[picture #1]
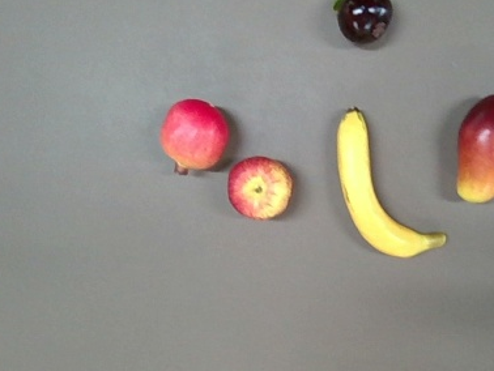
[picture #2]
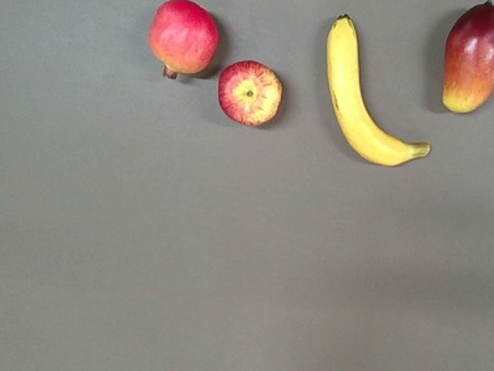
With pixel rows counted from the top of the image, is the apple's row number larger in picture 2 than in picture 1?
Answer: no
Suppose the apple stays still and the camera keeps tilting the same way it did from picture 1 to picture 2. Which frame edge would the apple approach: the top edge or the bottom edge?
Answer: the top edge
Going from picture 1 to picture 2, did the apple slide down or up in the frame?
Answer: up
